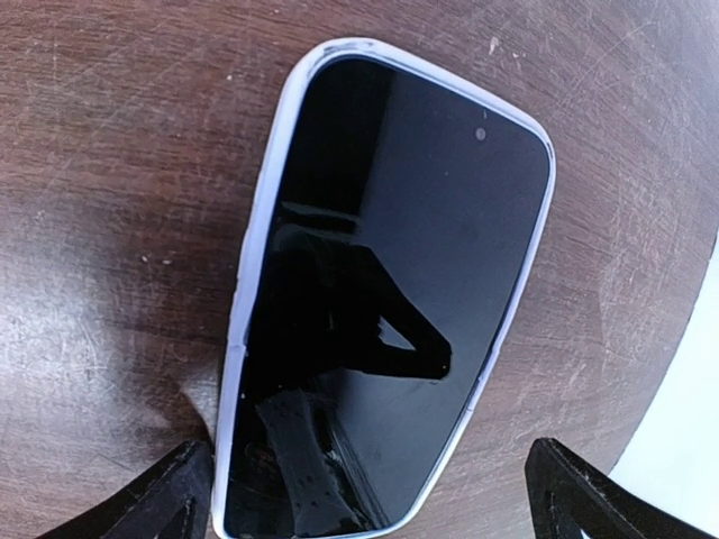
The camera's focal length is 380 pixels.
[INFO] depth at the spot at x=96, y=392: 7.9 cm
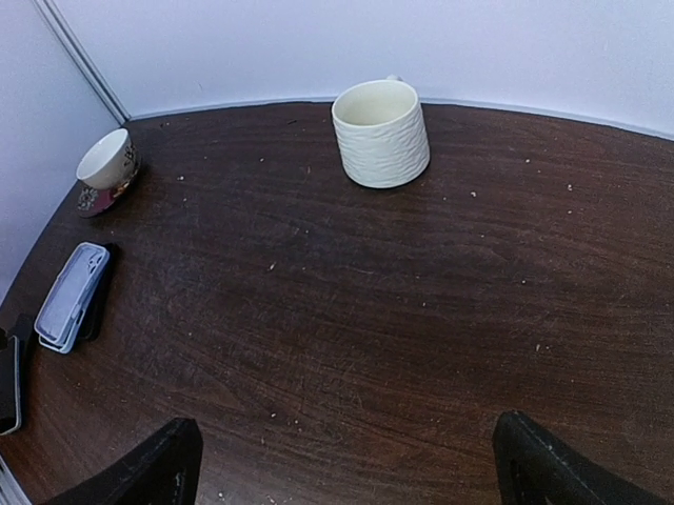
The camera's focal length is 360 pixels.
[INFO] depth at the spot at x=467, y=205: 35.1 cm
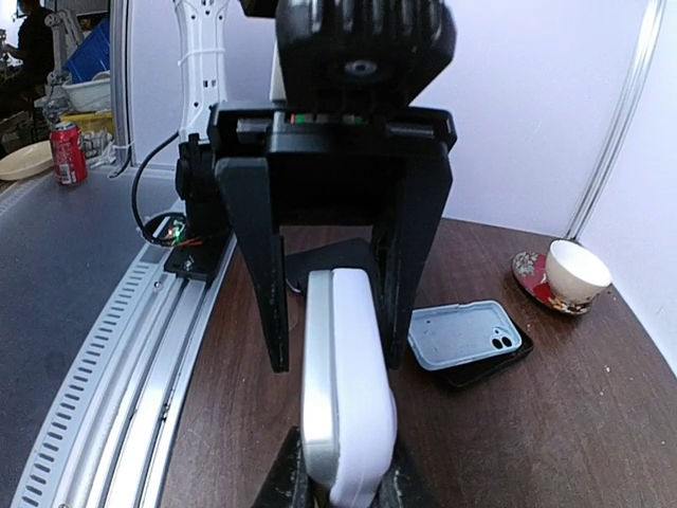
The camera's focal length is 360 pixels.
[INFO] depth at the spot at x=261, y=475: 24.2 cm
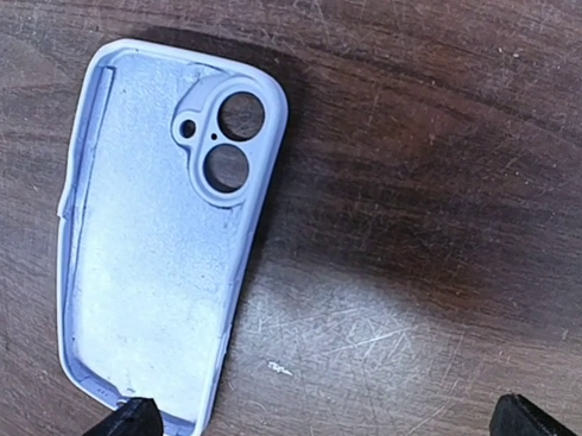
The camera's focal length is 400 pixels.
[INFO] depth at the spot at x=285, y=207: 13.0 cm
